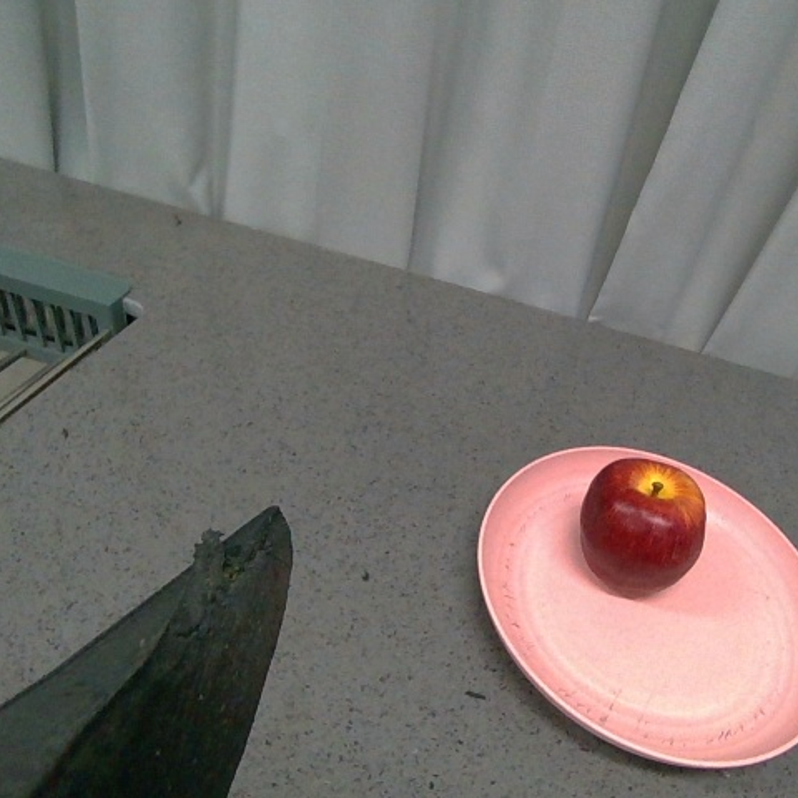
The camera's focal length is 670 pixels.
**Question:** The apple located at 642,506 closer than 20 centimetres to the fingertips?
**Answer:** Nope

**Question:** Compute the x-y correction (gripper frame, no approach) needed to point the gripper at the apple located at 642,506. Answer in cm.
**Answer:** Right 7.3 centimetres; down 17.3 centimetres

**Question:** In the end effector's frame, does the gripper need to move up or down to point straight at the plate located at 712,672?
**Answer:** Down

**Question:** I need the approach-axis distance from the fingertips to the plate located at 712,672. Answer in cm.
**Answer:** 17.9 centimetres

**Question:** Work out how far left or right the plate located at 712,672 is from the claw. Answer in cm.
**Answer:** Right 11.5 centimetres

